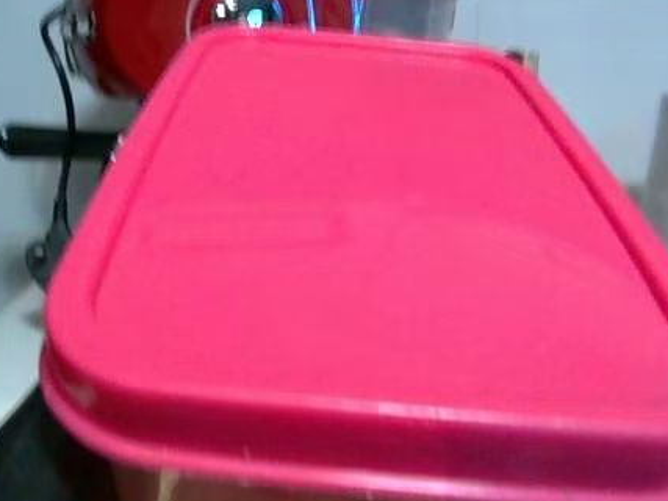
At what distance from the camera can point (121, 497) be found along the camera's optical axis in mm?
61

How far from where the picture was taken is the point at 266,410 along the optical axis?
0.168ft

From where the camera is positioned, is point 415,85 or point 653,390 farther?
point 415,85

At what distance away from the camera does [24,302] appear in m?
0.519

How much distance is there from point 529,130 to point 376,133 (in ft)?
0.075

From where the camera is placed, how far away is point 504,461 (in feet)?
0.178

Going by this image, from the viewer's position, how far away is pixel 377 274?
64 millimetres

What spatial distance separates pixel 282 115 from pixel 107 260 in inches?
1.44

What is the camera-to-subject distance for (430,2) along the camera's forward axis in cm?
45.5

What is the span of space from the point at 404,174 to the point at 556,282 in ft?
0.073

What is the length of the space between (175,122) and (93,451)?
0.042m

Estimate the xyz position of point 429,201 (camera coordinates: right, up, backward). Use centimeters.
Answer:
(1.1, 0.6, -7.4)

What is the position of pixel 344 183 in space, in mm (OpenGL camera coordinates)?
(1, 8, -75)

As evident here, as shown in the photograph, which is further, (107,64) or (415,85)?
(107,64)

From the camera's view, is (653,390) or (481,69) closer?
(653,390)

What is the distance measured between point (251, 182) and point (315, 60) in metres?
0.039

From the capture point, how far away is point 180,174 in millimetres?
72

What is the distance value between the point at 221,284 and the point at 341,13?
39.0cm

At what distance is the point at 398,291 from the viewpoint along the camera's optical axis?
0.205 feet

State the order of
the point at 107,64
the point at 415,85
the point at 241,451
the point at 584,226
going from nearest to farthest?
the point at 241,451 < the point at 584,226 < the point at 415,85 < the point at 107,64

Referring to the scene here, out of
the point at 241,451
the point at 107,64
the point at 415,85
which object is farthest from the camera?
the point at 107,64

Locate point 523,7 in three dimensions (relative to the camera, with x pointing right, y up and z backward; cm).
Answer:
(17.8, 22.9, -61.8)

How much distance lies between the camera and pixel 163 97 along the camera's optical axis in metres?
0.085
